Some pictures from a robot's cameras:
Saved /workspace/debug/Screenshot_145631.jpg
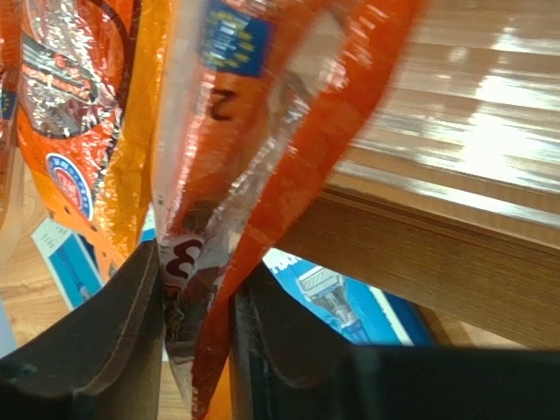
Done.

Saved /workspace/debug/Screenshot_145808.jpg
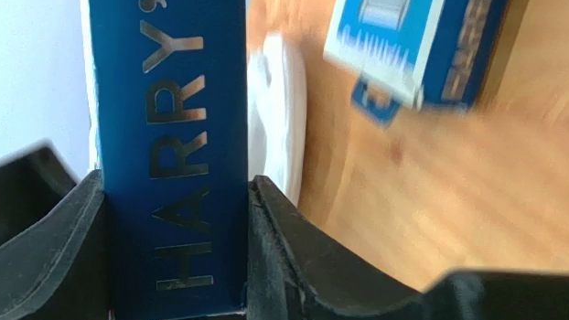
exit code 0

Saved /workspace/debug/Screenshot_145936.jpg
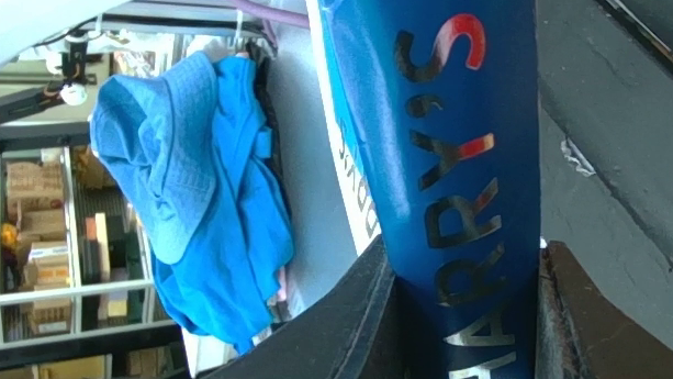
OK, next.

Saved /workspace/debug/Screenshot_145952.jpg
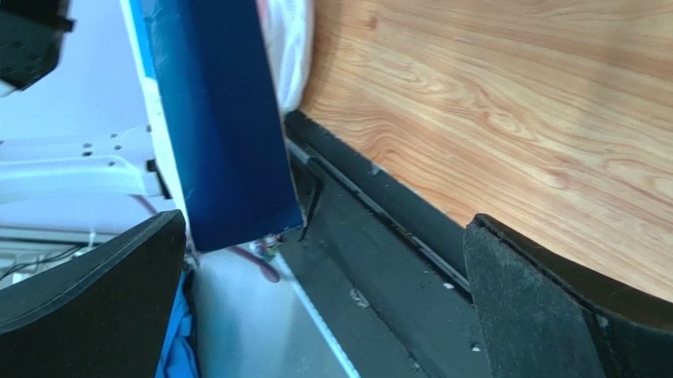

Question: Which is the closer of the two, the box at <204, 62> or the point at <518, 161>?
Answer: The box at <204, 62>.

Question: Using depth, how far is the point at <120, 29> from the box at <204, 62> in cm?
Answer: 72.7 cm.

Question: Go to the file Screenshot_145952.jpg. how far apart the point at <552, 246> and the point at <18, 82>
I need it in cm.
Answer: 38.1 cm.

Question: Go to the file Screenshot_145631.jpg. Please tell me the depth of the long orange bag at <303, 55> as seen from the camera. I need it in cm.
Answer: 10.3 cm.

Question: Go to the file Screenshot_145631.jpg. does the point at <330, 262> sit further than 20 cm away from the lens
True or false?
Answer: False.

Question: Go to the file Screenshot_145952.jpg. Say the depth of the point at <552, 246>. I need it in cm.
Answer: 28.8 cm.

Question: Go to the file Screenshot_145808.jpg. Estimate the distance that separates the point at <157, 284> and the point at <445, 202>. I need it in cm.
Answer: 23.3 cm.

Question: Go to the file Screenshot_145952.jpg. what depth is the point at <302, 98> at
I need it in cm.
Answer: 60.0 cm.

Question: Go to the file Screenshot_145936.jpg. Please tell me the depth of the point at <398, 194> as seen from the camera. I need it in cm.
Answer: 10.9 cm.

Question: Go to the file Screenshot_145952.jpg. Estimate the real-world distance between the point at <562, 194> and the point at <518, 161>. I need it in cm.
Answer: 3.7 cm.

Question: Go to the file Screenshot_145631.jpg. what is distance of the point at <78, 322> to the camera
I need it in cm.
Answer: 8.6 cm.

